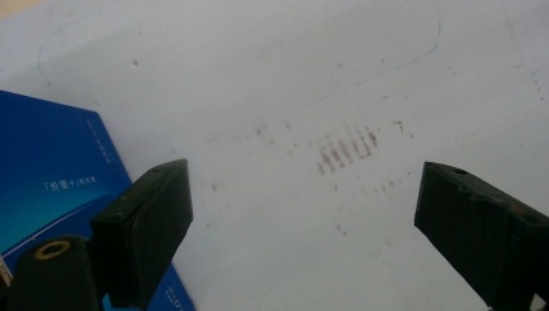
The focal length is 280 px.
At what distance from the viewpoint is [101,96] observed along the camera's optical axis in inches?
11.71

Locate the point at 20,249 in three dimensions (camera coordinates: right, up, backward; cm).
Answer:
(-13.9, -5.1, -15.2)

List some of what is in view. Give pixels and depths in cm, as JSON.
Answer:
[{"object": "smudges", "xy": [347, 152], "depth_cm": 31.0}]

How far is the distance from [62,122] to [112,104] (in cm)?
7.0

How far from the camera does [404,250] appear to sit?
1.043ft

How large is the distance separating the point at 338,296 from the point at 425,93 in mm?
247

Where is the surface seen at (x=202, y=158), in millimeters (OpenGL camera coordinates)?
(-78, -3, -305)

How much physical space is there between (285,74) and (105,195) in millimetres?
210

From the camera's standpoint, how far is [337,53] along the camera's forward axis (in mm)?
304

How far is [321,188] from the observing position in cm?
31.1

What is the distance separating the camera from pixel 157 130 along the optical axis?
0.301m

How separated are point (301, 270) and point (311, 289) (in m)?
0.026

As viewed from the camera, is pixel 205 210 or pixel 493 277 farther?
pixel 205 210

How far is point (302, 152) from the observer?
1.011 feet

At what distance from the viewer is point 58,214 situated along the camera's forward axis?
0.612ft

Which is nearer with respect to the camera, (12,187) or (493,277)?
(493,277)

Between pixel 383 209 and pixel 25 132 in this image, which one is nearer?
pixel 25 132

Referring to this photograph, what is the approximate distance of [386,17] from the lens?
11.98 inches
